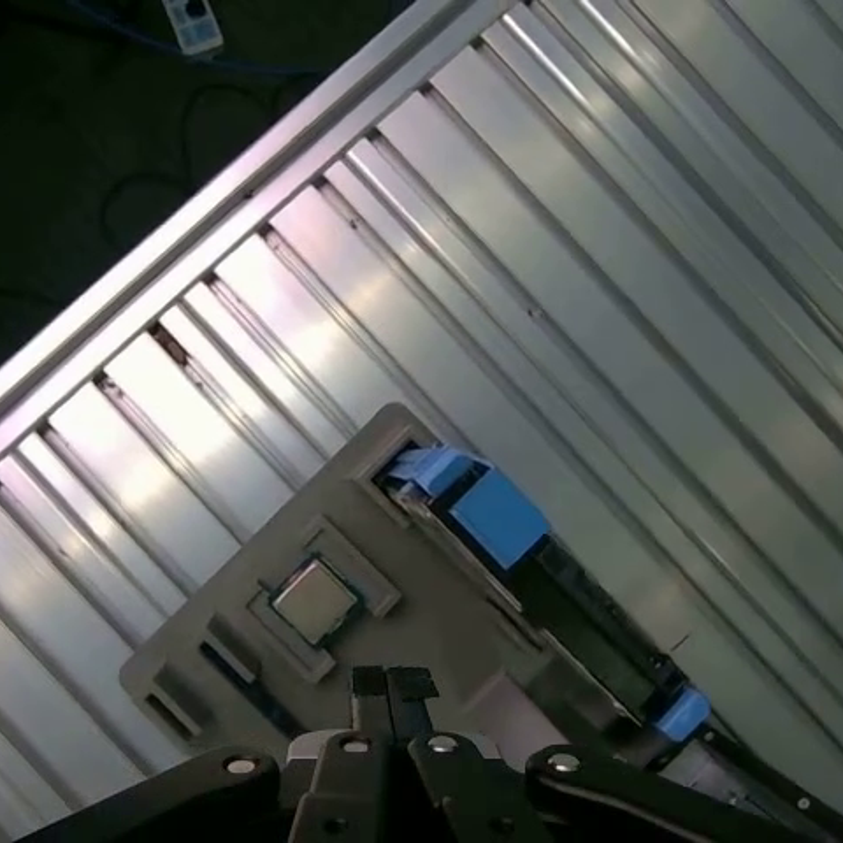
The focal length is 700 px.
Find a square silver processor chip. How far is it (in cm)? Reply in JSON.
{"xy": [313, 601], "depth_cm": 35.1}
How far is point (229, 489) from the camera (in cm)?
37.3
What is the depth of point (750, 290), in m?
0.39
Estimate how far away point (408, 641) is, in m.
0.36
